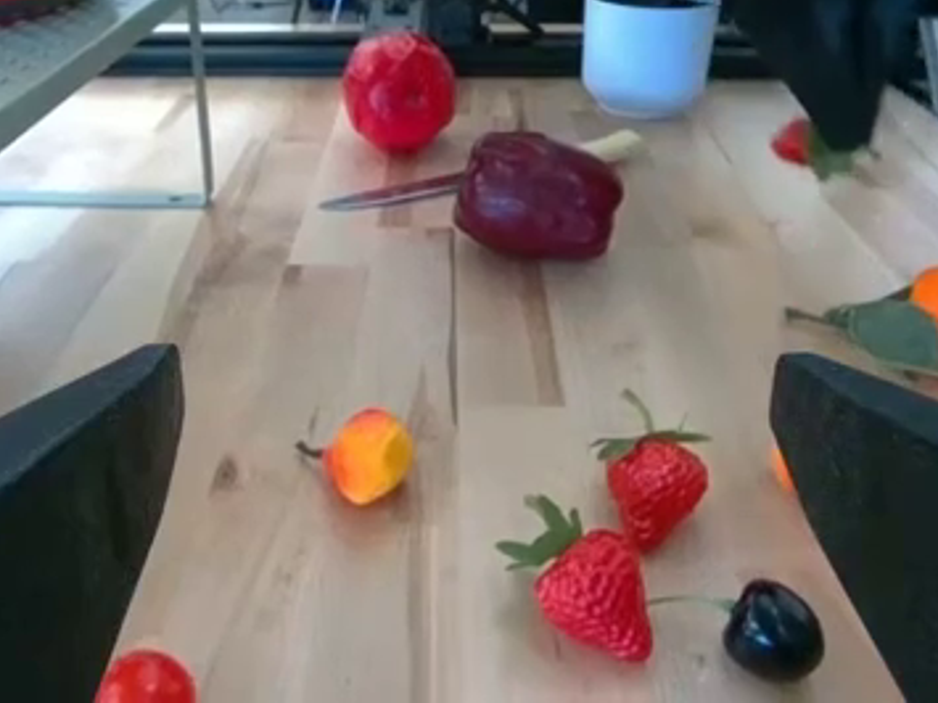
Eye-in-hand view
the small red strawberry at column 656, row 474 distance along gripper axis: 14 cm.
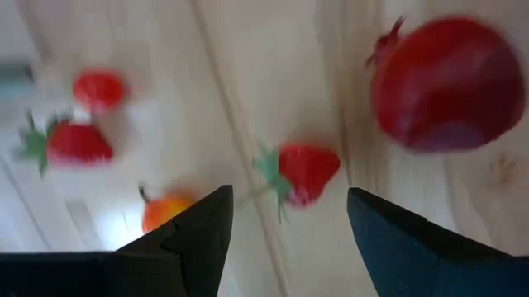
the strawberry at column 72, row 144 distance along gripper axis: 5 cm.
